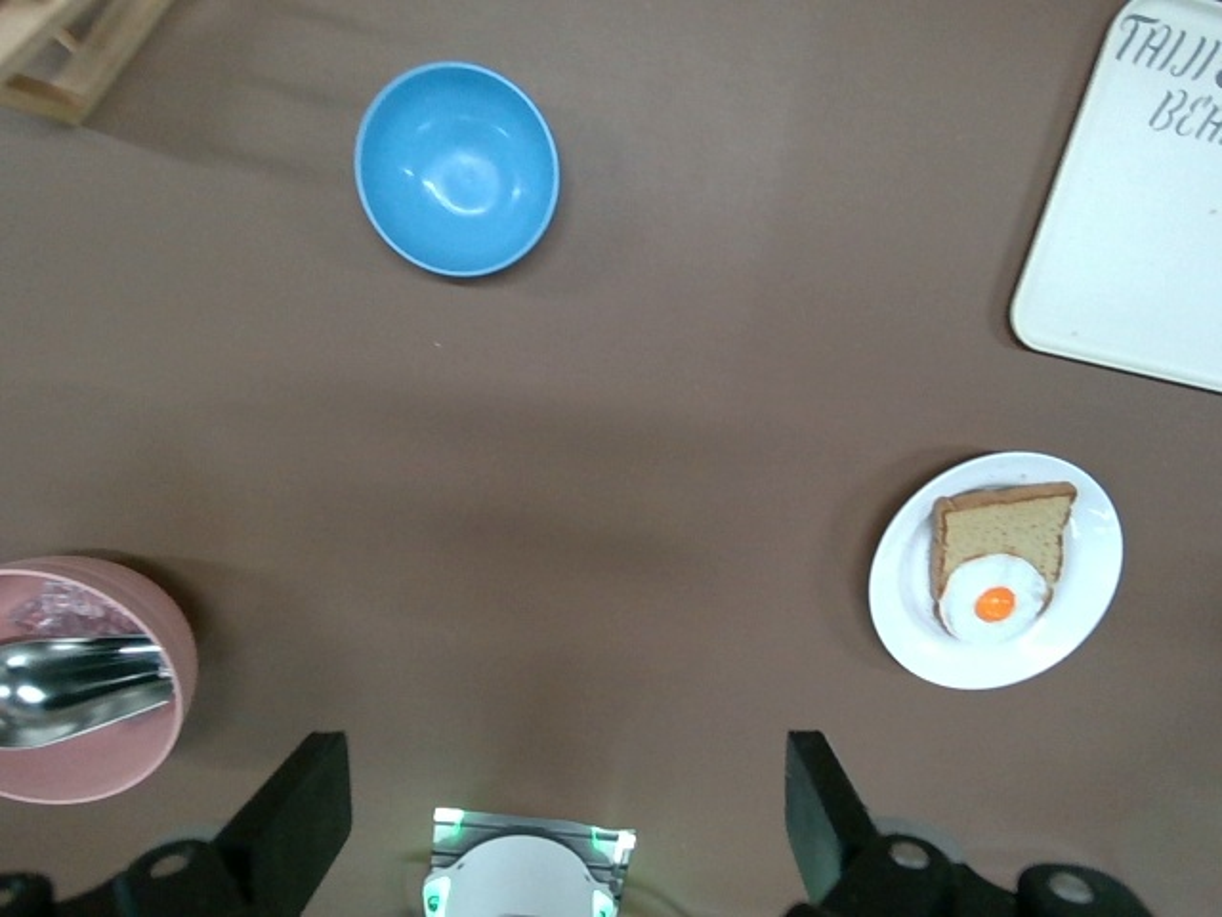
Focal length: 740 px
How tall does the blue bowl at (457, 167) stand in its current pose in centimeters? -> I'd say 5.0 cm.
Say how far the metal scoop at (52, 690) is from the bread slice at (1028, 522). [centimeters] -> My estimate is 78.5 cm.
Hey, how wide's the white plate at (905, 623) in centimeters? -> 22.4 cm wide.
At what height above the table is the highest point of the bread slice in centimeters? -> It reaches 6.2 cm.
